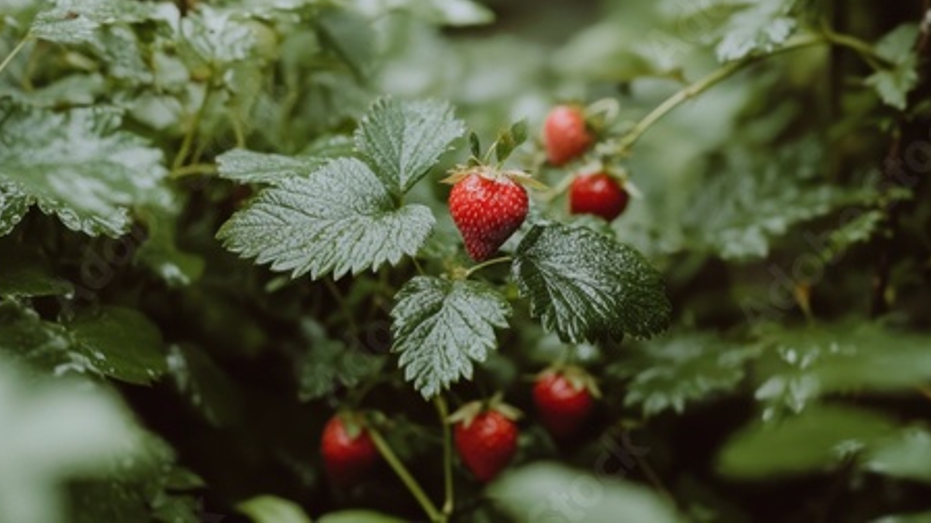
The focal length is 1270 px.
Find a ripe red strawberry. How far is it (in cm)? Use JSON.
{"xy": [486, 210], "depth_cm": 28.4}
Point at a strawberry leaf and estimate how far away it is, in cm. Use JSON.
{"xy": [328, 223], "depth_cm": 28.0}
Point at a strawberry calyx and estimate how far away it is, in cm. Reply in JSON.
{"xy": [492, 175], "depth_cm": 29.0}
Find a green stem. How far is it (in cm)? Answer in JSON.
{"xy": [703, 88], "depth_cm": 35.6}
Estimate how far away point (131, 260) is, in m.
0.346
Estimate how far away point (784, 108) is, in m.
0.474
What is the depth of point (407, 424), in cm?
34.4
